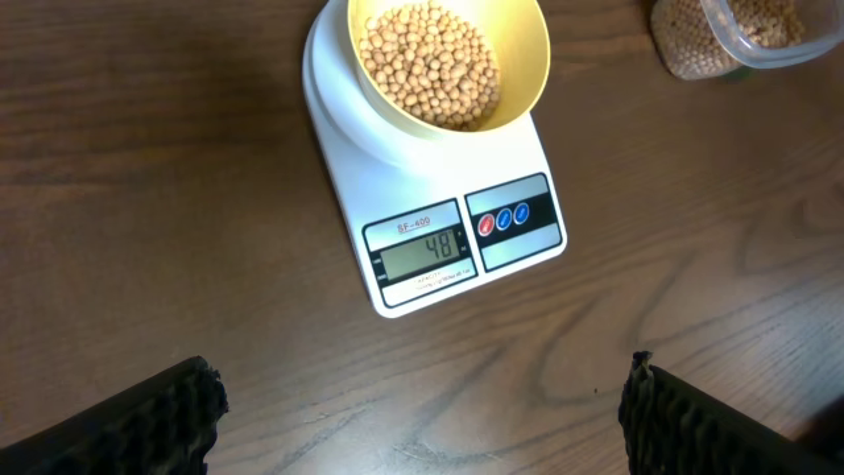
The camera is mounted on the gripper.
the bowl @ x=522, y=85 alignment move from the tool axis (mm; count right and down as positive): 60, -41
the scale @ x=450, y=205 approach depth from the gripper tips (mm): 195
hand lateral shift for the scale (mm; positive means right): 16
the button @ x=522, y=211 side relative to gripper (left/right): right
